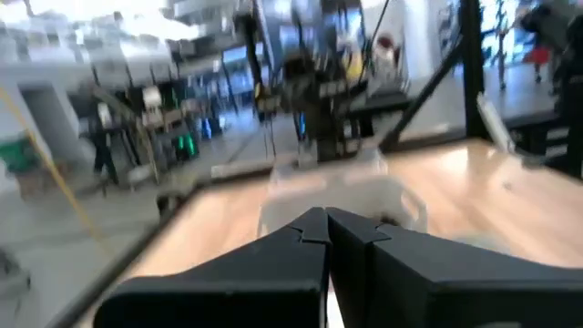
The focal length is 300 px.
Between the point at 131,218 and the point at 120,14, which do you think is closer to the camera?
the point at 131,218

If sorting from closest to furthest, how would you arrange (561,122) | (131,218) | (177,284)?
(177,284) < (561,122) < (131,218)

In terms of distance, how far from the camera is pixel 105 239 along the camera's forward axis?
257.6 cm

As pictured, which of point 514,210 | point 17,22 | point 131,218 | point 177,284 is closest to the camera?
point 177,284

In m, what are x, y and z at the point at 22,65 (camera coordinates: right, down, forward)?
(-3.619, -1.364, 3.896)

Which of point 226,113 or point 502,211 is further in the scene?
point 226,113

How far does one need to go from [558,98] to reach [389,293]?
0.949 m

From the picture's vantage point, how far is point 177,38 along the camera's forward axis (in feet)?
13.923

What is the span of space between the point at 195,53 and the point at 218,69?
392mm

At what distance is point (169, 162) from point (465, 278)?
14.797ft

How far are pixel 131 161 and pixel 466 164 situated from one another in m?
4.386

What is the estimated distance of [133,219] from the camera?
2881 mm

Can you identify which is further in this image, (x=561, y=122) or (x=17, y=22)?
(x=17, y=22)

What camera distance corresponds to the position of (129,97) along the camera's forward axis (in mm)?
3905

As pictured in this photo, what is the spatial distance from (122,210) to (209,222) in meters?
3.076

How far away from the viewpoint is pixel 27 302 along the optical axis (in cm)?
187.3

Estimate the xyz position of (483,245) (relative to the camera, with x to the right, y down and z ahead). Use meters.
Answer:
(0.234, 0.097, 0.362)

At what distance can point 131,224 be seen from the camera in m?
2.770

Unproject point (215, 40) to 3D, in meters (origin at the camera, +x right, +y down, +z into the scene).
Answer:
(-1.144, -1.853, 4.286)

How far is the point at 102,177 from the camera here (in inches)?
163.67

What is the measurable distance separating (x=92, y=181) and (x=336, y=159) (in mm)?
4465

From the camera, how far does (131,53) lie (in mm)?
4211

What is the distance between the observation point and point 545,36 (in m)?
0.732
